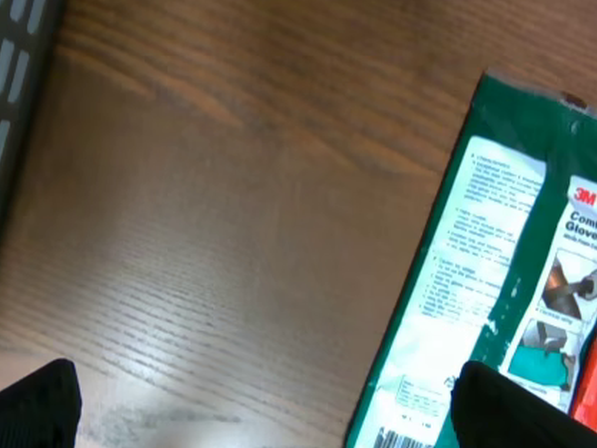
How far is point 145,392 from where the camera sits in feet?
0.98

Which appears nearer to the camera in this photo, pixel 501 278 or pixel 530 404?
pixel 530 404

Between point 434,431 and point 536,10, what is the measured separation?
0.909ft

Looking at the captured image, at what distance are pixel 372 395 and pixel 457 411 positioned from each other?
22.3cm

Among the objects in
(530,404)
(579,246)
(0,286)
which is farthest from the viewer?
(579,246)

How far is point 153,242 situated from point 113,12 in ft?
0.47

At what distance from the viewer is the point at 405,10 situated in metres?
0.29

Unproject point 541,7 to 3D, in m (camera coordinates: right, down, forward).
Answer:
(0.154, -0.137, 0.305)

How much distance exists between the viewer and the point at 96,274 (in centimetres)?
28.8

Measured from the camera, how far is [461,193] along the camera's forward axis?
0.30 meters

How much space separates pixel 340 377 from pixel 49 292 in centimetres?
19.7

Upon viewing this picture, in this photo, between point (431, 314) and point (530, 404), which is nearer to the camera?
point (530, 404)

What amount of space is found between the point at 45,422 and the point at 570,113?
1.097ft

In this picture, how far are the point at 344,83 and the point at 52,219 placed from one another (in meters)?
0.20

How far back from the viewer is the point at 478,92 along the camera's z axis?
303 mm

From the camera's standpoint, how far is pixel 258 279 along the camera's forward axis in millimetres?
300

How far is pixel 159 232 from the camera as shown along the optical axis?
29.0cm

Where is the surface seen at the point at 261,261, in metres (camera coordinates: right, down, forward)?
(-0.025, 0.024, 0.299)

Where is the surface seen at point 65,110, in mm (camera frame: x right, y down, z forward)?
(-144, -70, 275)

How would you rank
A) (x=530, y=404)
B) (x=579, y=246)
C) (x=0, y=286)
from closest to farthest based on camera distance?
(x=530, y=404)
(x=0, y=286)
(x=579, y=246)

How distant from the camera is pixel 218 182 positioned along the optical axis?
29.1 cm

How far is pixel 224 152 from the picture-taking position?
289mm

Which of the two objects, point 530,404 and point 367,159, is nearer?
point 530,404
